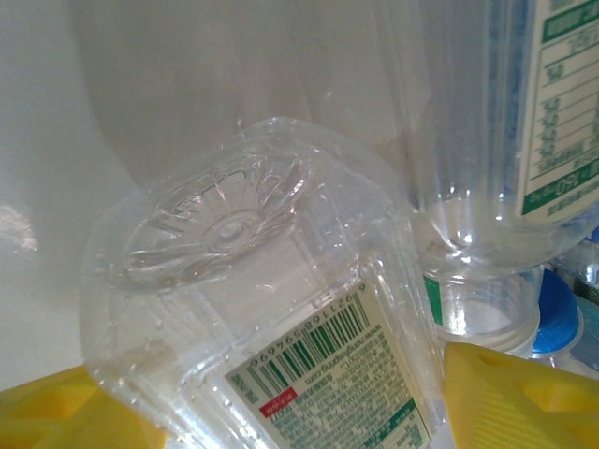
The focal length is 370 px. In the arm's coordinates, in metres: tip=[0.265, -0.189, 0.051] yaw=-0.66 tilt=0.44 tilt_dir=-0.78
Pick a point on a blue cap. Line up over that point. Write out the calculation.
Blue cap: pixel (558, 327)
Spot straight below the gripper: (306, 360)
Offset right in the image ≈ 0.096 m
Offset up in the image ≈ -0.022 m (measured in the arm's xy plane; from this camera angle, the point appears above the landing spot)
Image right, in the arm's axes = (cos(yaw), sin(yaw)) = (cos(-0.66), sin(-0.66)) = (0.790, -0.613)
Image up, in the arm's axes = (-sin(yaw), cos(yaw)) = (0.613, 0.790)
Move = offset right × image right + offset up × image up = 0.096 × (0.790, -0.613) + (-0.022) × (0.613, 0.790) = (0.062, -0.076) m
Target = tip + move = (0.265, -0.189) + (0.062, -0.076) = (0.327, -0.265) m
Length of the move = √(0.062² + (-0.076)²) = 0.098 m
Lined up already (within 0.02 m)? 0.098 ≥ 0.02, so no
